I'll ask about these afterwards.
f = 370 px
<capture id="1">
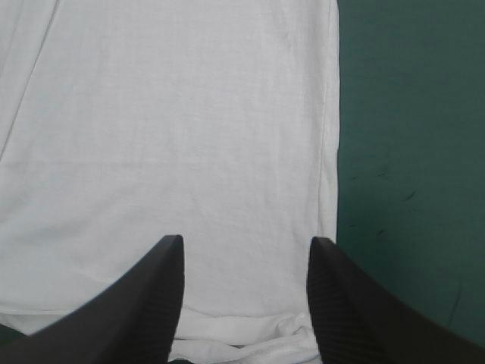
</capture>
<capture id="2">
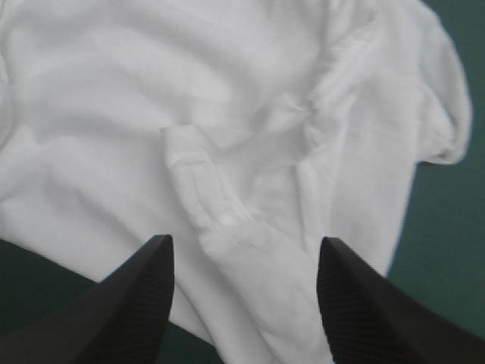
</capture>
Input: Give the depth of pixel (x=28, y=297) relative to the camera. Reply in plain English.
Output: The image puts pixel (x=28, y=297) at a depth of 28.8 cm.
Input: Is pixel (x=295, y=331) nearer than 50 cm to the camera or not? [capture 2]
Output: Yes
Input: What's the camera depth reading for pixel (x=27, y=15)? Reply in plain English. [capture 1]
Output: Seen from the camera, pixel (x=27, y=15) lies at a depth of 38.5 cm.
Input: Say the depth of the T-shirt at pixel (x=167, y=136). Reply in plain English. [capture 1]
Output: The distance from the camera to the T-shirt at pixel (x=167, y=136) is 31.7 cm.
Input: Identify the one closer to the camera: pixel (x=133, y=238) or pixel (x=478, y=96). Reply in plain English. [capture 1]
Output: Comparing how far pixel (x=133, y=238) and pixel (x=478, y=96) are from the camera, the nearer is pixel (x=478, y=96).
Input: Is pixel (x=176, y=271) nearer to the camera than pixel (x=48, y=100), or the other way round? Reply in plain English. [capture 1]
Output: Comparing how far pixel (x=48, y=100) and pixel (x=176, y=271) are from the camera, the nearer is pixel (x=176, y=271).
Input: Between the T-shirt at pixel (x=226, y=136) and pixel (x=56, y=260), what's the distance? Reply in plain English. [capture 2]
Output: Pixel (x=56, y=260) lies at a distance from the T-shirt at pixel (x=226, y=136) of about 15.5 cm.
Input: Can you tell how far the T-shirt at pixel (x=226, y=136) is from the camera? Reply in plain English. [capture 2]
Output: Looking through the camera, the T-shirt at pixel (x=226, y=136) is about 25.6 cm away.
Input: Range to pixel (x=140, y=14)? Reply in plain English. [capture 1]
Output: Pixel (x=140, y=14) sits 34.4 cm from the camera.
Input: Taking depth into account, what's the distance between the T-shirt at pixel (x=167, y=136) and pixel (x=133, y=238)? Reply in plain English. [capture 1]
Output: The straight-line distance between the T-shirt at pixel (x=167, y=136) and pixel (x=133, y=238) is 9.0 cm.
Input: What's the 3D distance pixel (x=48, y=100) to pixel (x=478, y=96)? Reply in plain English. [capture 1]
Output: A string stretched from pixel (x=48, y=100) to pixel (x=478, y=96) would measure 36.4 cm.
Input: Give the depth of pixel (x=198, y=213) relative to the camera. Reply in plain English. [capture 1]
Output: The image puts pixel (x=198, y=213) at a depth of 29.7 cm.
